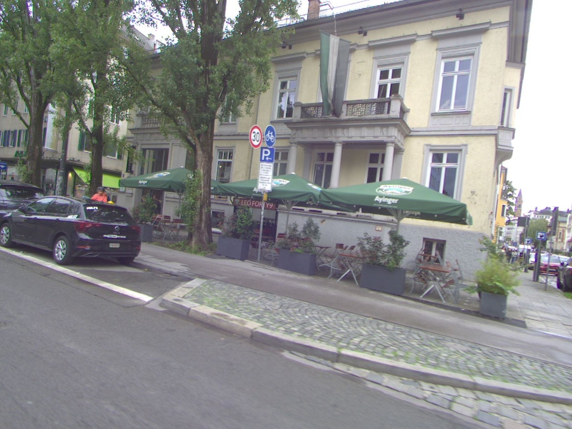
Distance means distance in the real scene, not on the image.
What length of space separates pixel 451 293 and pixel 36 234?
33.6 feet

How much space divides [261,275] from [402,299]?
11.0 feet

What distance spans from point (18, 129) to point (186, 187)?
33.1 meters

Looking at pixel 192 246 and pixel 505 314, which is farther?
pixel 192 246

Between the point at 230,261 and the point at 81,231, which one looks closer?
the point at 81,231

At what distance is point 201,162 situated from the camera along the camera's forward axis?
40.6 feet

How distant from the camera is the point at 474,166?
13833mm

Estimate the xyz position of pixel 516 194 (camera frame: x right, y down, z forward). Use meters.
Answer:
(39.60, -3.33, 60.58)

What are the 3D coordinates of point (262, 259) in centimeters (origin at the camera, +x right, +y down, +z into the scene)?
(-79, 146, 1200)

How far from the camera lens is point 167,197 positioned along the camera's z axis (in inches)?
801

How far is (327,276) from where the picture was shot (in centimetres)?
1004

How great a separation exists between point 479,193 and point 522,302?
494cm

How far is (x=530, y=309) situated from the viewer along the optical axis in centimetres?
884

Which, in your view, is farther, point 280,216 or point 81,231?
point 280,216

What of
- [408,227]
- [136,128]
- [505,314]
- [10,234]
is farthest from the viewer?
[136,128]

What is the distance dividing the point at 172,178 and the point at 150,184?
3.84 ft

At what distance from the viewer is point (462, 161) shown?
1414cm

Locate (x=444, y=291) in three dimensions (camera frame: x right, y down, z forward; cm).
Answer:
(452, 211, 1001)

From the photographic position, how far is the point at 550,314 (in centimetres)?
856

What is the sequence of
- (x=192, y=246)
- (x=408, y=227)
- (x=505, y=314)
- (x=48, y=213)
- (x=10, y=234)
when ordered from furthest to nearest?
(x=408, y=227) → (x=192, y=246) → (x=10, y=234) → (x=48, y=213) → (x=505, y=314)

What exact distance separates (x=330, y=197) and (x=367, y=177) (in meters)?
7.51

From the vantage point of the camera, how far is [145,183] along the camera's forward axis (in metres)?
13.4

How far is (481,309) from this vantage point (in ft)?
24.6
